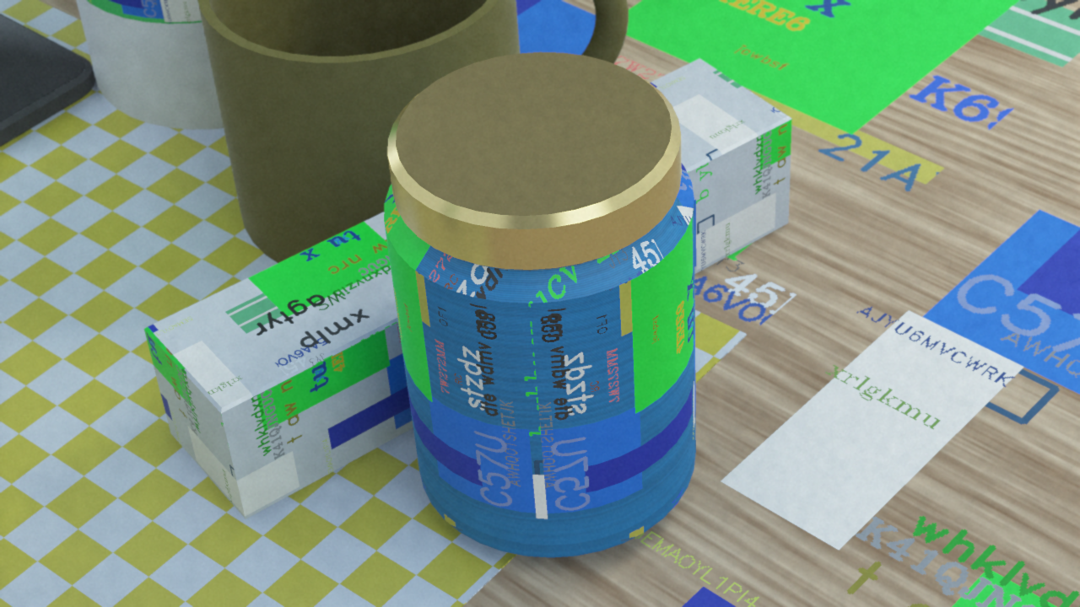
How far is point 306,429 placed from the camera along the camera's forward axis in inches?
19.04

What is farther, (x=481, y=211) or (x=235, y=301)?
(x=235, y=301)

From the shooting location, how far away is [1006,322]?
52.8cm

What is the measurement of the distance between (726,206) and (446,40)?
0.093 meters

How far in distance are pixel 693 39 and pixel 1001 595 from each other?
0.817 ft

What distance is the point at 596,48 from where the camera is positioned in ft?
1.902

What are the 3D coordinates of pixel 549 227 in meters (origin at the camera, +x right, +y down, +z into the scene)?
(0.002, -0.016, 0.401)

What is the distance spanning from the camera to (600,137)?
42.1cm

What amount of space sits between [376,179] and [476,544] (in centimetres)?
11.1

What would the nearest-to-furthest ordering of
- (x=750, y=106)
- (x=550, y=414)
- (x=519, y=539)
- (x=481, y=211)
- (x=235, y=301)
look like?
(x=481, y=211), (x=550, y=414), (x=519, y=539), (x=235, y=301), (x=750, y=106)

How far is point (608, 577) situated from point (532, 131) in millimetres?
114

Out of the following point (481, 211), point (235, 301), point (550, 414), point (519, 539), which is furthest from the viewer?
point (235, 301)

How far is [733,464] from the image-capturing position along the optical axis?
1.618 ft

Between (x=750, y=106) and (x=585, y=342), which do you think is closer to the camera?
(x=585, y=342)

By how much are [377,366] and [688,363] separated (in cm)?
8.3

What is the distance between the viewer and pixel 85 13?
61.1 centimetres

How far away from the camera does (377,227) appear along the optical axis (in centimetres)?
51.2

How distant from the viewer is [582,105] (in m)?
0.430

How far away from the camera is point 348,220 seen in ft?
1.770

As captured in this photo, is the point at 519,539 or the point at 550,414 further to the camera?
the point at 519,539

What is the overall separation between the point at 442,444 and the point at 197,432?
0.237ft

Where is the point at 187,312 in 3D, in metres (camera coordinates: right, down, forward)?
(-0.089, 0.002, 0.490)

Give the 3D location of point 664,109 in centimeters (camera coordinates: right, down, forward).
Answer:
(2.8, -4.3, 42.7)
